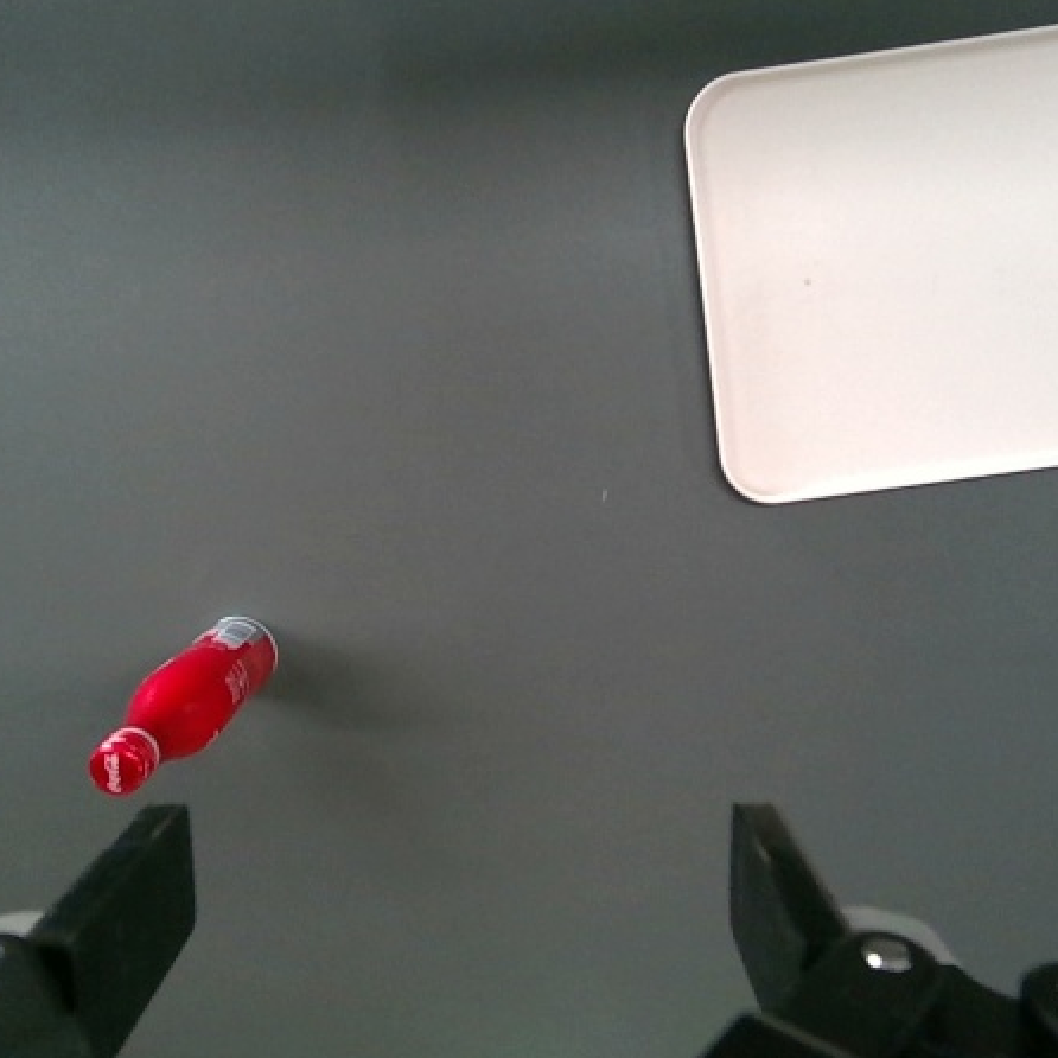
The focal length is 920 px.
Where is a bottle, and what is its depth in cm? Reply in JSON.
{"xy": [195, 693], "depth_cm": 49.8}
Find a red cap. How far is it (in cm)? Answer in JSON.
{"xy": [126, 755], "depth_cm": 43.6}
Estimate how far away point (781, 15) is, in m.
0.551
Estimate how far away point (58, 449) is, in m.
0.604
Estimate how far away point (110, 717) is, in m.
0.634
